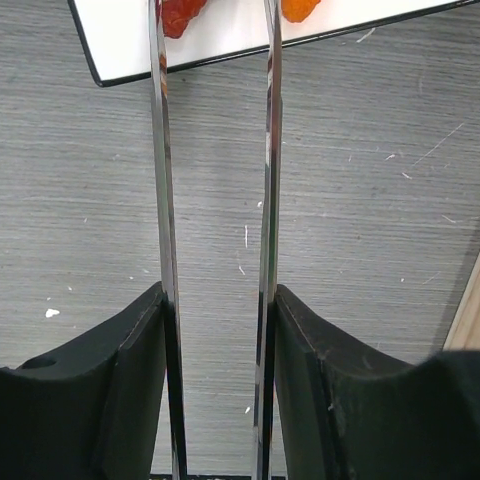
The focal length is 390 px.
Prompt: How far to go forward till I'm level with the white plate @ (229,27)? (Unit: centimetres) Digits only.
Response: 12.2

